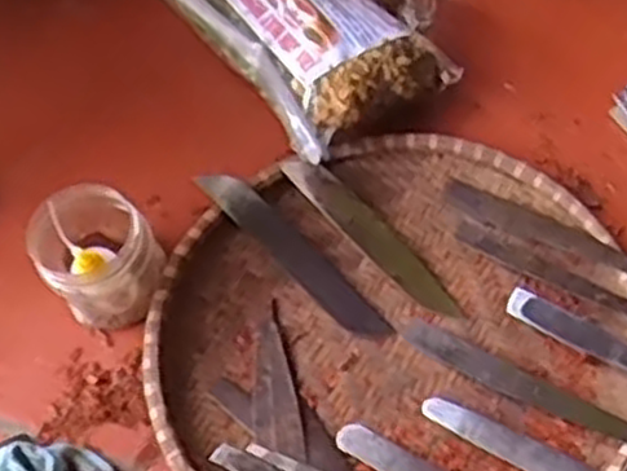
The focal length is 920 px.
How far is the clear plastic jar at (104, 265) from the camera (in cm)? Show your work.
Endpoints: (43, 201), (144, 317)
Physical size ≈ 10.5 cm
Size in pixels = sqrt((144 - 43)^2 + (317 - 201)^2) = 154 px
Depth = focal length * physical size / size in pixels = 920 * 10.5 / 154 = 62.7 cm
